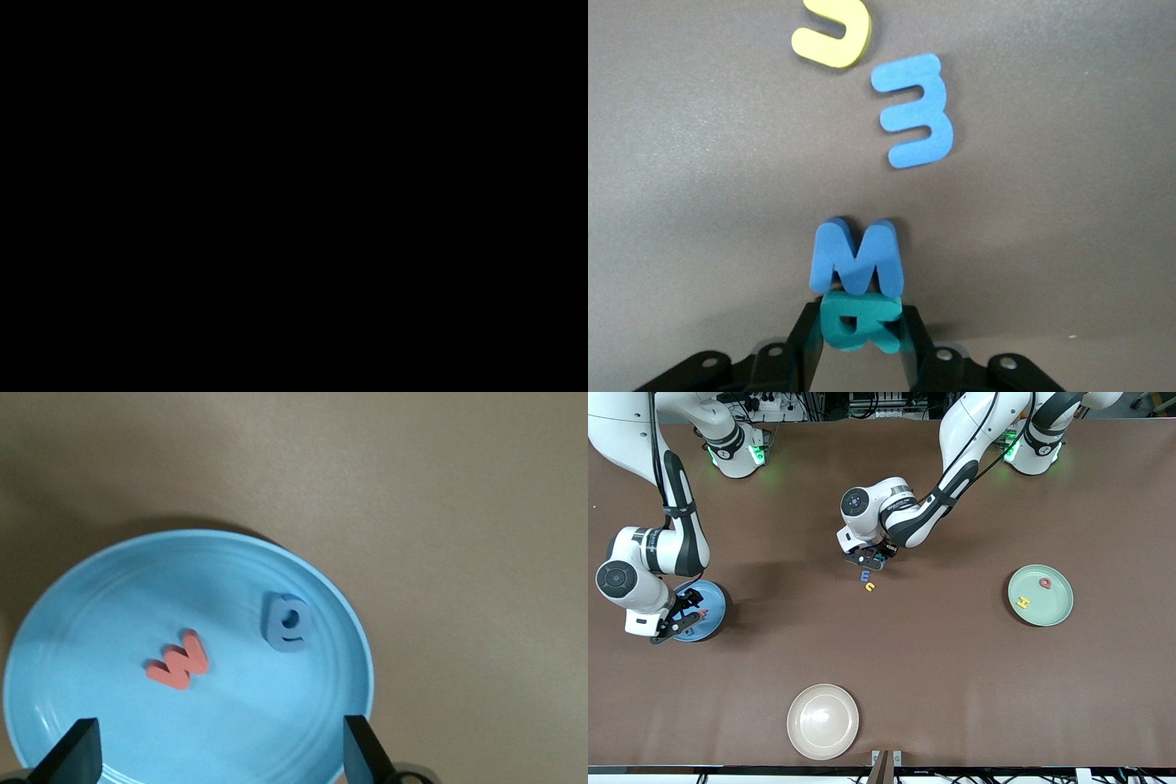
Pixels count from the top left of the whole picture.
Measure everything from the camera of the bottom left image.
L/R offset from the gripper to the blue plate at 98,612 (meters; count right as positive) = -0.069
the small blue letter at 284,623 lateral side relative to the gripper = right
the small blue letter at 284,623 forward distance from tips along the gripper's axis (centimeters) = 7.0
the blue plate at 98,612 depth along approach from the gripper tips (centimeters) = 5.8
